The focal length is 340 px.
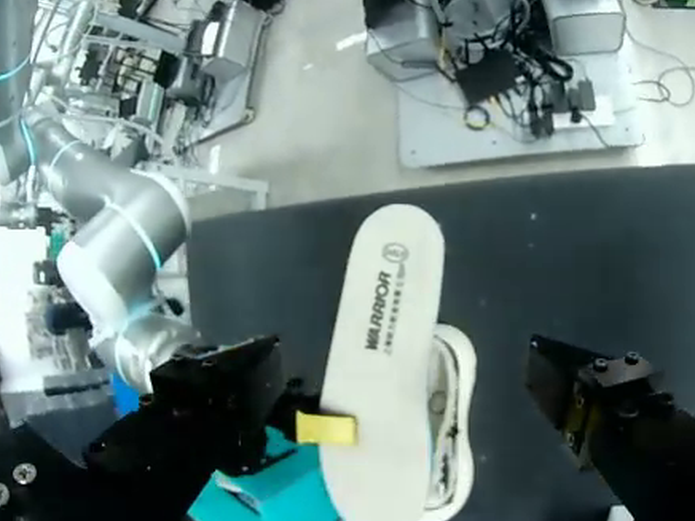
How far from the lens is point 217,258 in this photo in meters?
0.608

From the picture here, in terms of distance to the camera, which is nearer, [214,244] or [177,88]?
[214,244]

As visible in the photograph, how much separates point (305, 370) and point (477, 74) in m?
0.949

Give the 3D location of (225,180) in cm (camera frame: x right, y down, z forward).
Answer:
(-56.4, -34.5, 143.6)

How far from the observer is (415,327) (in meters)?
0.201

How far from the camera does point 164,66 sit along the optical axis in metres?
1.733

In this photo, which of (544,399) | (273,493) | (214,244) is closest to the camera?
(544,399)

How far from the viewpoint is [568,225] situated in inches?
10.33

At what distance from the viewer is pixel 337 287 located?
43.0cm

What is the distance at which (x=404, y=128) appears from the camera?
107.8cm

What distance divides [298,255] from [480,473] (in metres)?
0.371

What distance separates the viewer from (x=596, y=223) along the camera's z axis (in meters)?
0.245

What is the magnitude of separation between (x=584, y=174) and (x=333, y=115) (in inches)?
49.45

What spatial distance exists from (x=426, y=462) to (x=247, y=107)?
185.5cm

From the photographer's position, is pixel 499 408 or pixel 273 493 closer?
pixel 499 408

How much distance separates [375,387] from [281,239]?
0.326 metres

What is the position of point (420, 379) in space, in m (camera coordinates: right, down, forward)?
(0.042, 0.074, 0.195)

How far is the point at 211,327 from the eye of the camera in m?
0.639

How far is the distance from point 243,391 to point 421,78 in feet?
3.874

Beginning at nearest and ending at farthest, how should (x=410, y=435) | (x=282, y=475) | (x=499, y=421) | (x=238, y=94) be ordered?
1. (x=410, y=435)
2. (x=499, y=421)
3. (x=282, y=475)
4. (x=238, y=94)

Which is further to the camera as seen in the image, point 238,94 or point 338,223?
point 238,94

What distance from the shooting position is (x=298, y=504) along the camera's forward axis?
0.382 m

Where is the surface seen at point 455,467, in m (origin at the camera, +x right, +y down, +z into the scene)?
(0.099, 0.217, 0.288)
